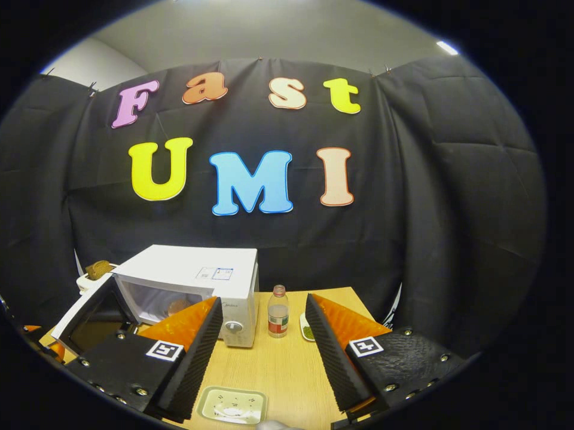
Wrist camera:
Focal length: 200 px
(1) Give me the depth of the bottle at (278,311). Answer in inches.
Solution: Roughly 18 in.
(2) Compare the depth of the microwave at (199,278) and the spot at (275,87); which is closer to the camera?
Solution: The microwave at (199,278).
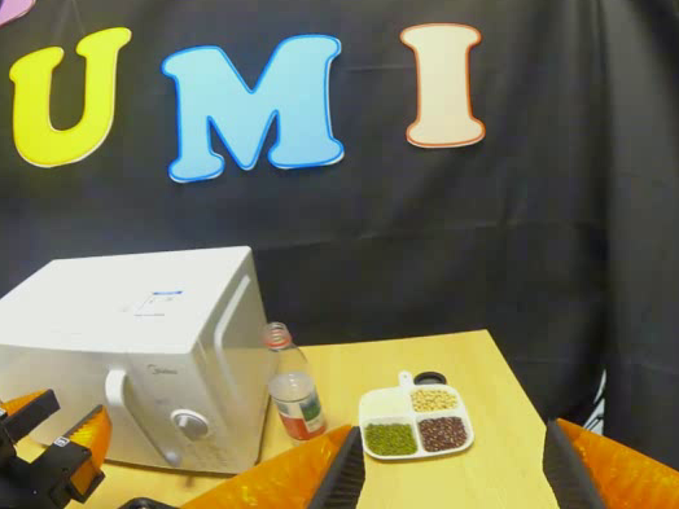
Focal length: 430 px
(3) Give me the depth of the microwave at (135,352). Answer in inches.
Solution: Roughly 16 in.
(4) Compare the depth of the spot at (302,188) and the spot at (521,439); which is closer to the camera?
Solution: The spot at (521,439).
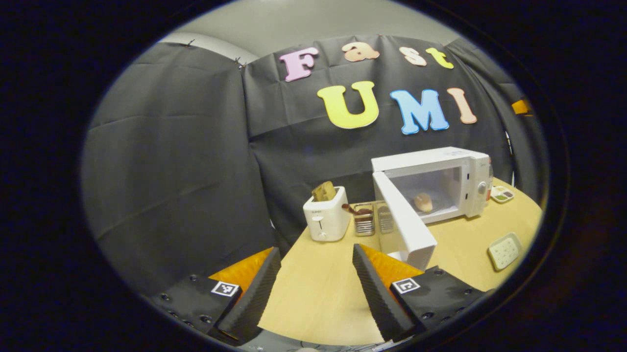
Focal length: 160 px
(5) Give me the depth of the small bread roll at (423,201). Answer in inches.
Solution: Roughly 18 in.
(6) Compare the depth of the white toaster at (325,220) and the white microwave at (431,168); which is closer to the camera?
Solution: The white microwave.
